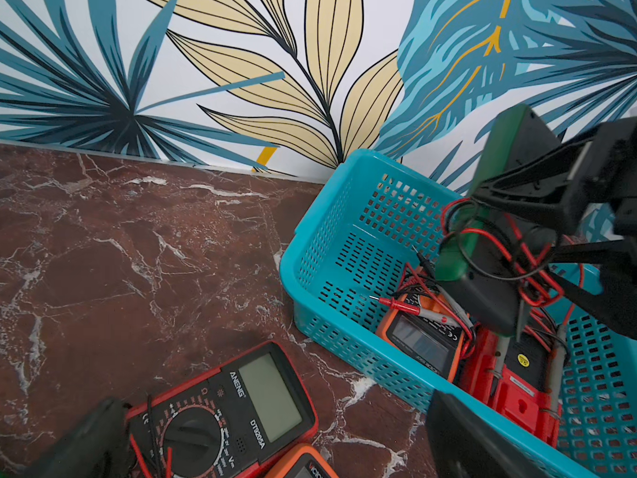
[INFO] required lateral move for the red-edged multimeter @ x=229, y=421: left
